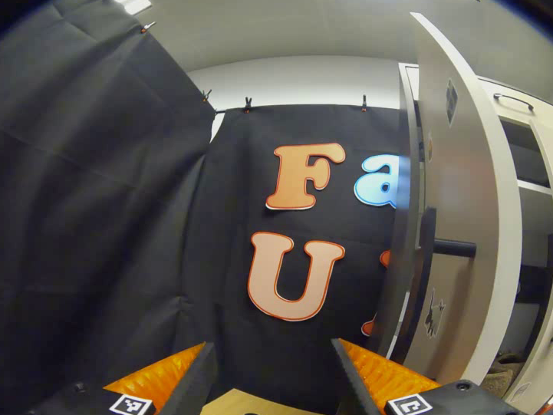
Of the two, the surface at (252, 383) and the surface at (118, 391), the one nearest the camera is the surface at (118, 391).
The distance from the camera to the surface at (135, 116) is 64cm.
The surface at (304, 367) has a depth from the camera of 72cm.
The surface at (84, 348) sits 41cm from the camera.
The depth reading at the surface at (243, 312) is 86cm.
